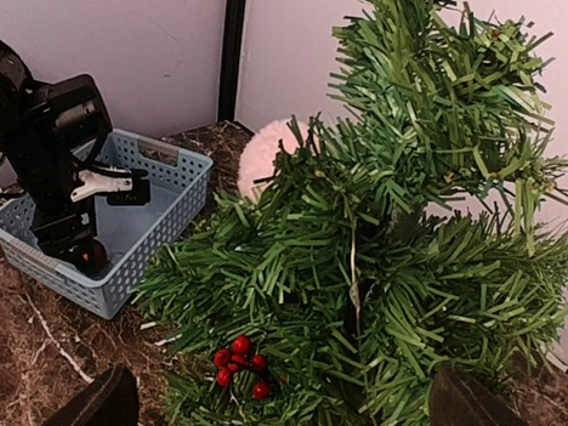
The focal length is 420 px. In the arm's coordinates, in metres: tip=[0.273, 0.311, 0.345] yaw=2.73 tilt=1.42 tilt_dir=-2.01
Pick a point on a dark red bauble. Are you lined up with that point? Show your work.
Dark red bauble: at (240, 346)
Where the gripper would land if lowered vertically: below the image
Offset right in the image ≈ -0.009 m
Offset up in the image ≈ 0.054 m
Image right, in the arm's axes = (cos(yaw), sin(yaw)) = (cos(2.73), sin(2.73)) = (-0.916, 0.400)
Image up, in the arm's axes = (-sin(yaw), cos(yaw)) = (-0.400, -0.916)
Move = offset right × image right + offset up × image up = -0.009 × (-0.916, 0.400) + 0.054 × (-0.400, -0.916) = (-0.013, -0.053) m
Goal = tip + move = (0.273, 0.311) + (-0.013, -0.053) = (0.260, 0.258) m
Distance to move = √((-0.013)² + (-0.053)²) = 0.055 m
Lined up (within 0.02 m)? 0.055 ≥ 0.02, so no
